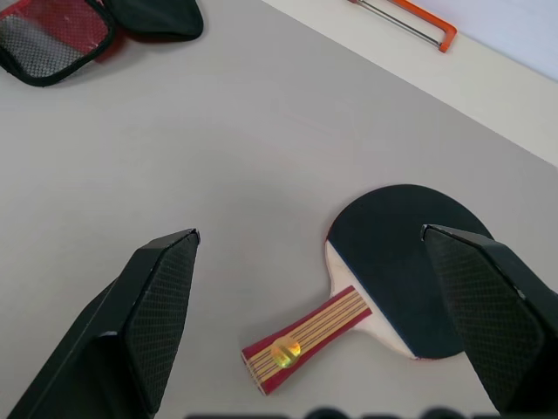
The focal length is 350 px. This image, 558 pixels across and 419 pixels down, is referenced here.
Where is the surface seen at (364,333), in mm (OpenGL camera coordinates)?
(70, -97, -263)

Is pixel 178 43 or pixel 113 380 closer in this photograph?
pixel 113 380

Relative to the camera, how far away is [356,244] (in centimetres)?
27.4

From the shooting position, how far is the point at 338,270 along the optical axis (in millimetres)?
263

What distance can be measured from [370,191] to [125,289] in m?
0.292

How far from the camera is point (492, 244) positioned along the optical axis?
80 millimetres

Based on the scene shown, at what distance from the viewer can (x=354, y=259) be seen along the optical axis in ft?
0.876

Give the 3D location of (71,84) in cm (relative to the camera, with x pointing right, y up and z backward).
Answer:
(-19.8, 12.0, -33.9)

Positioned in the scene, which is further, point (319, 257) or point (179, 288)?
point (319, 257)

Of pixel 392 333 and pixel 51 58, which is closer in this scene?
pixel 392 333

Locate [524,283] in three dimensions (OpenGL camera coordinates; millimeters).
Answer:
(50, -15, -68)

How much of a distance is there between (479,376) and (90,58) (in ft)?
1.309

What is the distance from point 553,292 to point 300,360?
0.177 m

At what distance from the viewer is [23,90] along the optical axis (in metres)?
0.324

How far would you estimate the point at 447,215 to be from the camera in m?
0.304

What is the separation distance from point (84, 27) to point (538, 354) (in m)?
0.433

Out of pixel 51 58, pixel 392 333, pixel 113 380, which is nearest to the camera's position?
pixel 113 380

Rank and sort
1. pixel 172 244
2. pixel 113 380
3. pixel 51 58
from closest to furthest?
pixel 113 380, pixel 172 244, pixel 51 58

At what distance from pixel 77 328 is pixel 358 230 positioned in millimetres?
245

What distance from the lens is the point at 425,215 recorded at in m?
0.301

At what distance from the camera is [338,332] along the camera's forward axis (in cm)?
23.2

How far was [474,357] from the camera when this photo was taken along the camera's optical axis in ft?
0.262

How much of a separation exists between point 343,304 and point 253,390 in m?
0.084
